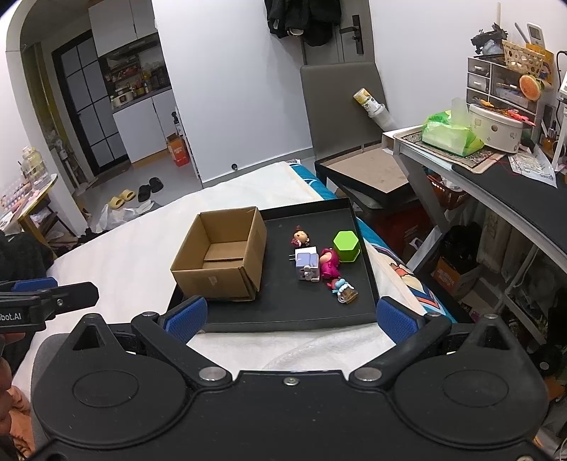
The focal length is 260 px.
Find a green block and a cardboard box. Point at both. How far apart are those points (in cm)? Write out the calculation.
Green block: pixel (345, 244), depth ≈ 51.8 cm
Cardboard box: pixel (229, 234), depth ≈ 64.0 cm
Gap in the image plane ≈ 26.1 cm
Depth gap = 64.0 - 51.8 = 12.2 cm
Distance = √(gap in the image plane² + depth gap²) = √(26.1² + 12.2²) = 28.8 cm
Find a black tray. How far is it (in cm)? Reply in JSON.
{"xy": [288, 303], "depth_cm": 49.2}
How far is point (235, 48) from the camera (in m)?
1.356
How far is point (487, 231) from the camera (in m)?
0.593
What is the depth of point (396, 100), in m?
0.969
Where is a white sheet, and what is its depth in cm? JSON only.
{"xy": [128, 261], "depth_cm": 67.4}
